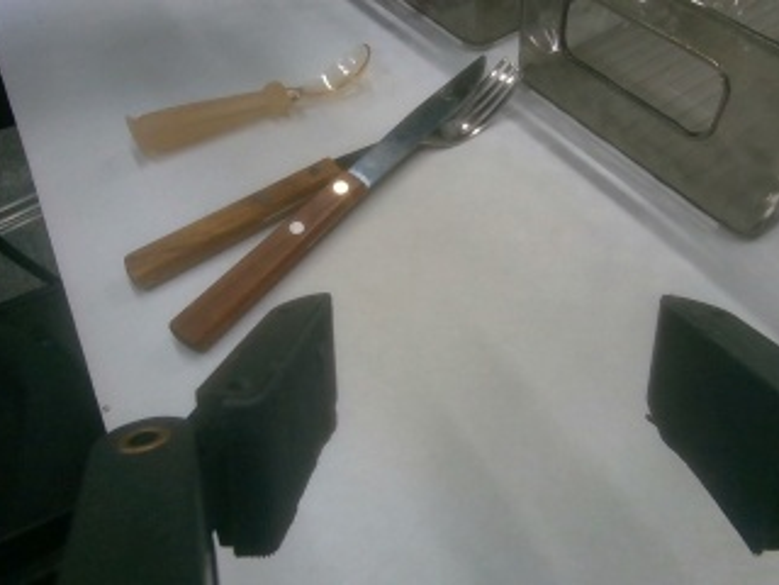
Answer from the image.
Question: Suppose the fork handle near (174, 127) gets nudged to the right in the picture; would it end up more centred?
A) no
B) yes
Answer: B

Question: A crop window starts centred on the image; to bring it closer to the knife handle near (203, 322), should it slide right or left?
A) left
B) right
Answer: A

